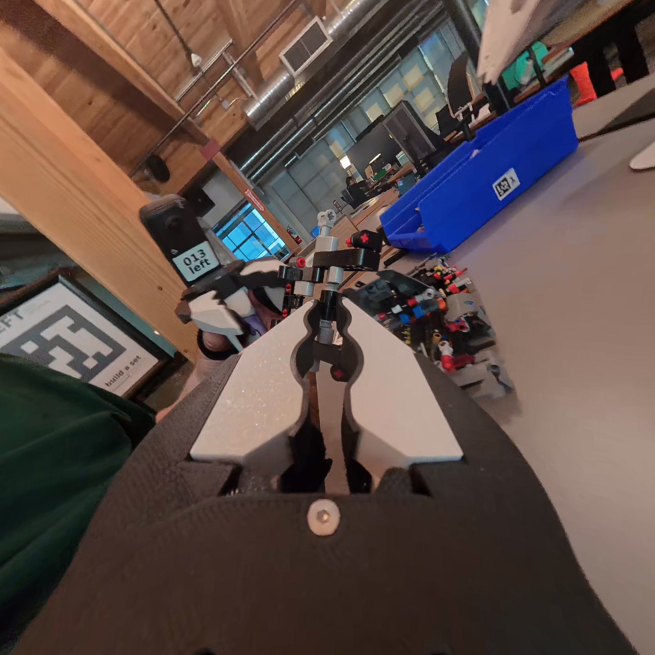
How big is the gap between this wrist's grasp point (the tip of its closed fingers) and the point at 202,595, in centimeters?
12.6

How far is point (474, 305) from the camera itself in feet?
0.82

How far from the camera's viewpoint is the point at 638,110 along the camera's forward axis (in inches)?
16.01

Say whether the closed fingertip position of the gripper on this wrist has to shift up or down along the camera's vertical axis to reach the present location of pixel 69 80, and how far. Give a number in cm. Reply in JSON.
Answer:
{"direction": "up", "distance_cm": 236.7}

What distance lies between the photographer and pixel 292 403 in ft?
0.25

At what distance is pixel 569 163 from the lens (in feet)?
1.40

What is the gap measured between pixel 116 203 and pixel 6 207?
2503mm

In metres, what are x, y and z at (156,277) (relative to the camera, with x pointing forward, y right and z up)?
(0.637, -0.397, 0.115)

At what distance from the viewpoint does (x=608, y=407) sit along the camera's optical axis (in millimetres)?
160

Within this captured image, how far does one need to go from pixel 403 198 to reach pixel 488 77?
282 mm

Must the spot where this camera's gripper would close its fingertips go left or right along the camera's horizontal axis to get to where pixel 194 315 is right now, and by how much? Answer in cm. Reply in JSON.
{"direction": "left", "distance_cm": 10.2}

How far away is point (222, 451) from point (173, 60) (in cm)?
495.8

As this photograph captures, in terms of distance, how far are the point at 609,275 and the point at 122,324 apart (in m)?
0.84

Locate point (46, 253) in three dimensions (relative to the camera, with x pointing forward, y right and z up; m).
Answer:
(2.939, -3.005, 0.794)

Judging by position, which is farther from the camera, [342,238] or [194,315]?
[342,238]

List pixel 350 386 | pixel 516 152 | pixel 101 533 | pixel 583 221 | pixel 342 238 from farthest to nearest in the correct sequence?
pixel 342 238, pixel 516 152, pixel 583 221, pixel 350 386, pixel 101 533

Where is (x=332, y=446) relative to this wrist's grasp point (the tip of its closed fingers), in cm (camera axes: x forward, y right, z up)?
(14.5, 0.5, -14.4)

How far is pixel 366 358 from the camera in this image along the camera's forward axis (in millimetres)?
93

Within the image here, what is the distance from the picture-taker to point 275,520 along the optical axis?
0.05m

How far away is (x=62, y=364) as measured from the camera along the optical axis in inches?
23.01

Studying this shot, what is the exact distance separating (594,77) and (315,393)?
275.9 centimetres

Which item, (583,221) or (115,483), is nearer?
(115,483)

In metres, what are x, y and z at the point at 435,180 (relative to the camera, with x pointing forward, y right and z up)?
(0.619, 0.243, 0.332)

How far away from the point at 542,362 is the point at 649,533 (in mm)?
113

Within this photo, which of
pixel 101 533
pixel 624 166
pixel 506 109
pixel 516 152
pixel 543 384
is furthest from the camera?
pixel 506 109

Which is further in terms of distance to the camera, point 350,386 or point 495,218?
point 495,218

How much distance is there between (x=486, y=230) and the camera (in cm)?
44.5
